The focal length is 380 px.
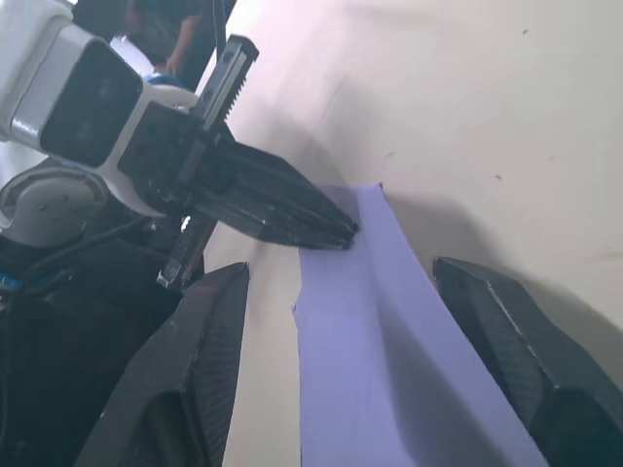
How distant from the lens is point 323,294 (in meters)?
0.14

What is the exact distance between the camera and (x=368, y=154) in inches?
6.53

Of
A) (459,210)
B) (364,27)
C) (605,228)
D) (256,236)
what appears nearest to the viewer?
(605,228)

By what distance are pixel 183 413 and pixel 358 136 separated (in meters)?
0.15

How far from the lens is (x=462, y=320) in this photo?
7.9cm

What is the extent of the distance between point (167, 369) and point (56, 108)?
115mm

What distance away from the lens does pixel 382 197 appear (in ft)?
0.39

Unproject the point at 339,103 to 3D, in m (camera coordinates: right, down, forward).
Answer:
(0.015, -0.068, 0.204)

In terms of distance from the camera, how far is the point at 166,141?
164 mm

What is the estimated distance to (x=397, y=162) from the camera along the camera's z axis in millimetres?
146

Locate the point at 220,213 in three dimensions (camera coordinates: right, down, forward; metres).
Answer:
(-0.039, -0.007, 0.163)

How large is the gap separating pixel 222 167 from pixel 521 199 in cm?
11.5

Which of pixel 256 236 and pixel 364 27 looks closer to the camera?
pixel 256 236

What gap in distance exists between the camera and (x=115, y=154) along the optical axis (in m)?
0.16

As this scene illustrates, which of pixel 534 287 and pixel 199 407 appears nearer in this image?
pixel 199 407

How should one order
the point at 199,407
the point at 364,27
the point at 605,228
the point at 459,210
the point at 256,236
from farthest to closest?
the point at 364,27 > the point at 256,236 > the point at 459,210 > the point at 605,228 > the point at 199,407

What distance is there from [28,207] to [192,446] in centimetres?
23.9

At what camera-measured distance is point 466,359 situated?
7.5 centimetres

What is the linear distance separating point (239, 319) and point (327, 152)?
12.7cm

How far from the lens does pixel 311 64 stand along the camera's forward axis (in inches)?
9.78

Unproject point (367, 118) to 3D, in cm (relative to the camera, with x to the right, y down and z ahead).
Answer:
(2.6, -5.2, 17.7)

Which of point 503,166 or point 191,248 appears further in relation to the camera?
point 191,248

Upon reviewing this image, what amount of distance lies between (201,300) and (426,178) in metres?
0.09
